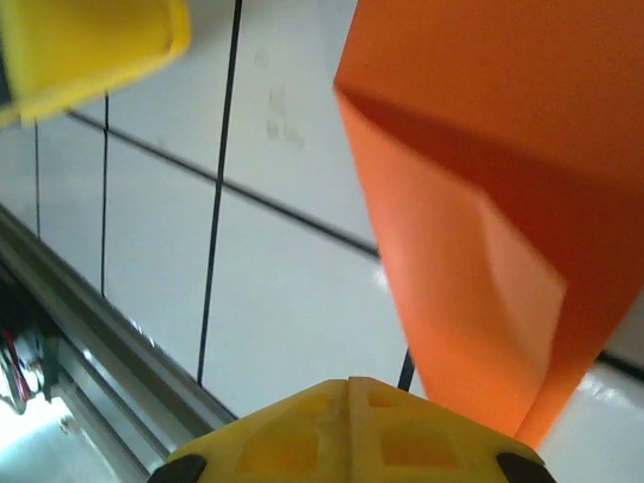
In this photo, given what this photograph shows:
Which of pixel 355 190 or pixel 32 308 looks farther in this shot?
pixel 32 308

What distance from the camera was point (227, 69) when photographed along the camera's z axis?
0.178 metres

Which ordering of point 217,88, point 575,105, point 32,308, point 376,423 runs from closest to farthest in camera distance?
point 376,423 < point 575,105 < point 217,88 < point 32,308

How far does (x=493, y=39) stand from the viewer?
0.111 metres

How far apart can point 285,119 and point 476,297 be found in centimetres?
8.7

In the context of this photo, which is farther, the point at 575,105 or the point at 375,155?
the point at 375,155

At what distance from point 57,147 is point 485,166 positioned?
0.276 meters

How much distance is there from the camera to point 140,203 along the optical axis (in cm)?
23.7

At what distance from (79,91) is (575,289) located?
12.9 cm

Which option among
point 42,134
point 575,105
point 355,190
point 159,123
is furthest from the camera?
point 42,134

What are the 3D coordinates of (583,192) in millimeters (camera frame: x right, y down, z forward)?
(59, -11, 103)

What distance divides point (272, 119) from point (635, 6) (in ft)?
0.359

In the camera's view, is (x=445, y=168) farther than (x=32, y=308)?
No

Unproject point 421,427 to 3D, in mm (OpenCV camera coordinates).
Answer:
(15, 28, 71)

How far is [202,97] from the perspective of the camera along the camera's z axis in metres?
0.190

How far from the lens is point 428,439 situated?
0.234ft

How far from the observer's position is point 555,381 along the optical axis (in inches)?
4.42

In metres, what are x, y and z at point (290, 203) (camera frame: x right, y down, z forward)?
(-0.011, -0.013, 0.166)

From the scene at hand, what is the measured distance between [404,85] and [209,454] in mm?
103

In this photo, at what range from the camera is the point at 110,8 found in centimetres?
10.7

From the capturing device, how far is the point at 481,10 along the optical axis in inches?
4.38

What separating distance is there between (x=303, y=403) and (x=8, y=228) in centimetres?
40.5

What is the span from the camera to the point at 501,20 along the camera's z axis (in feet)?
0.356
